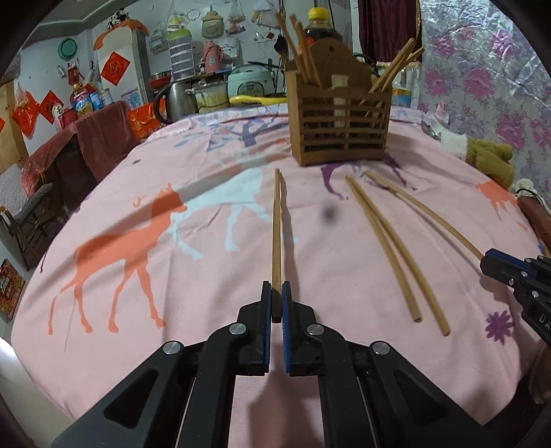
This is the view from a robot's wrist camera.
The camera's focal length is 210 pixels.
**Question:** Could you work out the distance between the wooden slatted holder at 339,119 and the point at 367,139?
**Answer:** About 0.058 meters.

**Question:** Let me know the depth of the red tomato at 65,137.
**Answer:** Red tomato not visible.

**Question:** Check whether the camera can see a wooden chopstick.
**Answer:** Yep.

